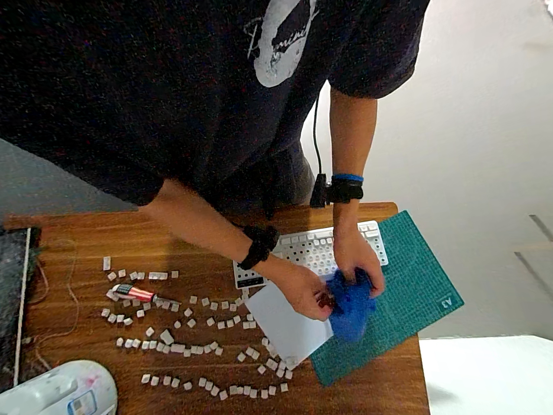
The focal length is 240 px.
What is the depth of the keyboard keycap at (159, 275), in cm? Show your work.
Edges: (148, 275), (168, 276)
Real span ≈ 5.5 cm
Span in the image = sqrt((168 - 148)^2 + (276 - 275)^2) = 20 px
Depth = focal length * real span / span in the image = 240 * 5.5 / 20 = 66.0 cm
